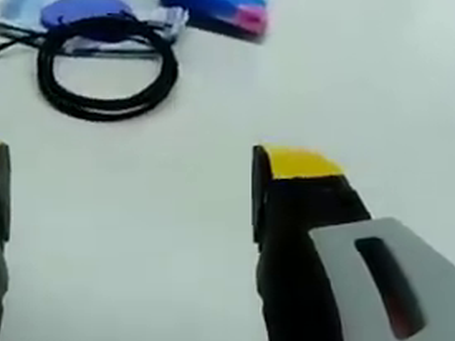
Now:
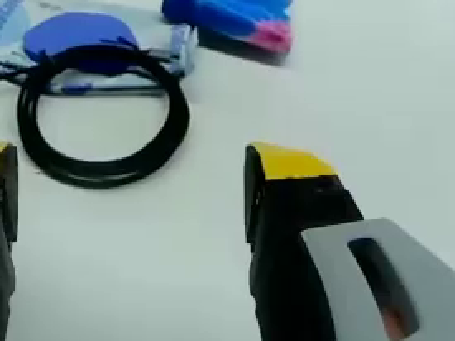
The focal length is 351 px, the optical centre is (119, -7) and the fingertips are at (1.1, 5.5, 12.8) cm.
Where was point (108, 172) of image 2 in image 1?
[109, 108]
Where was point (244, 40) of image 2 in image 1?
[227, 21]
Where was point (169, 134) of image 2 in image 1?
[162, 83]
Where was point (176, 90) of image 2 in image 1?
[168, 52]
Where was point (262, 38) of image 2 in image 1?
[243, 20]
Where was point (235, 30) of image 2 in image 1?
[220, 12]
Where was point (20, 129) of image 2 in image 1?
[38, 75]
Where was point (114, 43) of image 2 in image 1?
[118, 16]
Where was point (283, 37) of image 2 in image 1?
[261, 19]
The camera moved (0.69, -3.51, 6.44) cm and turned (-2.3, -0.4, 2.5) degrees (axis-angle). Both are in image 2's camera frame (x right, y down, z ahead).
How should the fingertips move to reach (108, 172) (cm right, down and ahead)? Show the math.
In image 1: (109, 108)
Lens distortion: too large to triangulate
Depth ≈ 20.1 cm
Right of the camera ≈ -0.7 cm
Down from the camera ≈ 11.4 cm
From the fingertips = (right, down, depth) − fingertips = (-0.7, 11.4, 20.1) − (1.1, 5.5, 12.8) = (-1.8, 5.9, 7.3) cm
If I closed now, would that point be between the fingertips? no
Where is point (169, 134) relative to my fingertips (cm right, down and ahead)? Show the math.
In image 1: (162, 83)
Lens distortion: too large to triangulate
Depth ≈ 22.5 cm
Right of the camera ≈ 3.4 cm
Down from the camera ≈ 9.7 cm
From the fingertips = (right, down, depth) − fingertips = (3.4, 9.7, 22.5) − (1.1, 5.5, 12.8) = (2.3, 4.2, 9.7) cm
If I closed now, would that point be between the fingertips? no
